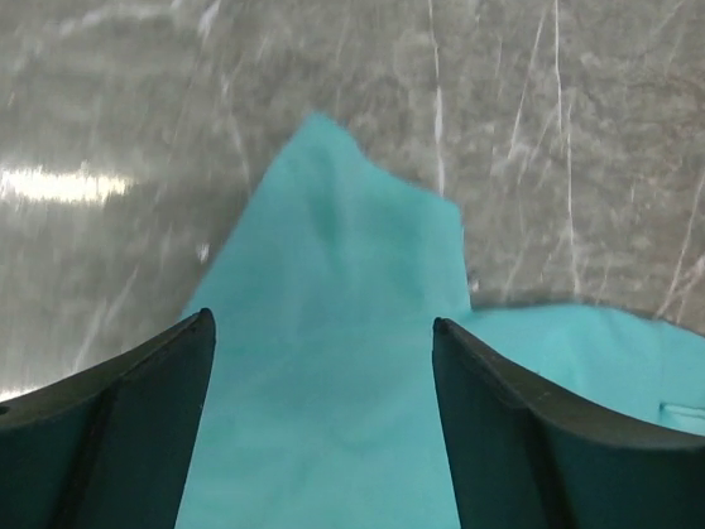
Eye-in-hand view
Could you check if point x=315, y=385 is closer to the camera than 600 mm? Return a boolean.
True
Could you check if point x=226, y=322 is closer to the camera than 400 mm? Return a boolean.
True
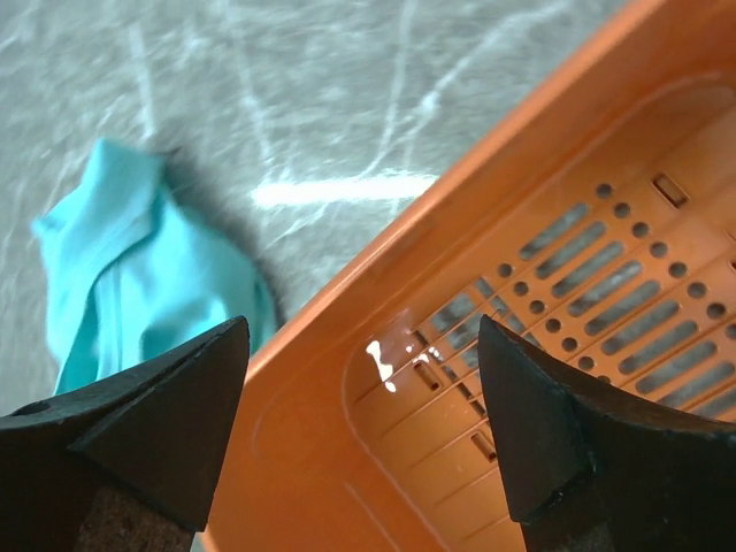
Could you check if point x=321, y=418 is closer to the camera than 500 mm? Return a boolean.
True
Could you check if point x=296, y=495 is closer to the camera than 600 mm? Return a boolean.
True
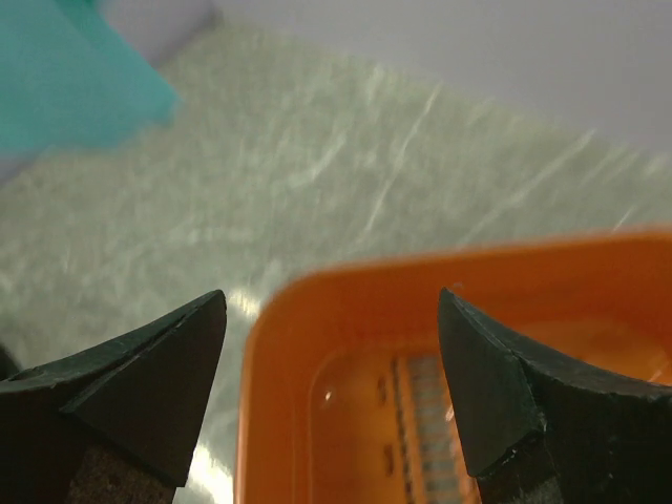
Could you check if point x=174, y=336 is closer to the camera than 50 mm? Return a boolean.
False
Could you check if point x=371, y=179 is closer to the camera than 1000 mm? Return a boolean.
True
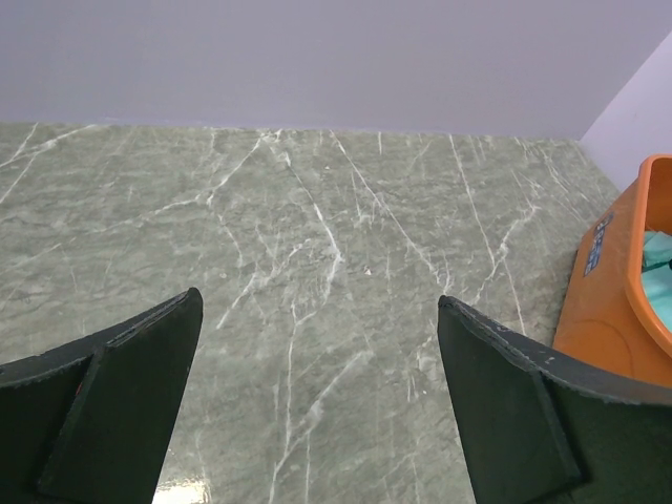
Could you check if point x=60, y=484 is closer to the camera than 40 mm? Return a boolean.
False
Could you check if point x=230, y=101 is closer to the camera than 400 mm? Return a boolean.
False
